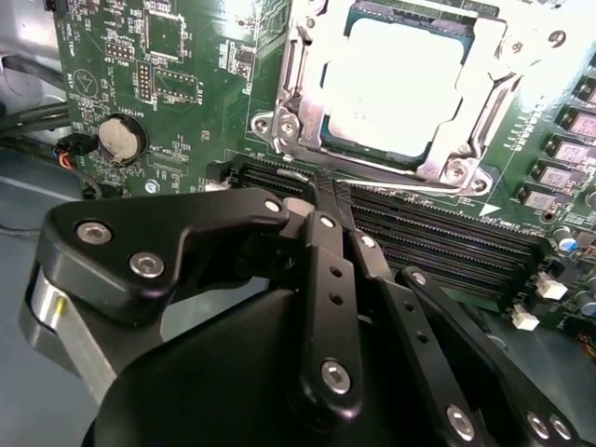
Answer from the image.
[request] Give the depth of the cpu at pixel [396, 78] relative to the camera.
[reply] The camera depth at the cpu at pixel [396, 78] is 0.131 m.
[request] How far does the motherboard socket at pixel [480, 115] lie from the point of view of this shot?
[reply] Measured from the camera, the motherboard socket at pixel [480, 115] is 0.133 m away.
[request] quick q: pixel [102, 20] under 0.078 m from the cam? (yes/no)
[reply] No.
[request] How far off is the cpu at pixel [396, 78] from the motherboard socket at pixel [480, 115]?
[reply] Measured point to point, the motherboard socket at pixel [480, 115] and the cpu at pixel [396, 78] are 0.034 m apart.
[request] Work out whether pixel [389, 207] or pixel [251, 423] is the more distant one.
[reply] Ranking pixel [389, 207] and pixel [251, 423] by depth, the farther comes out as pixel [389, 207].
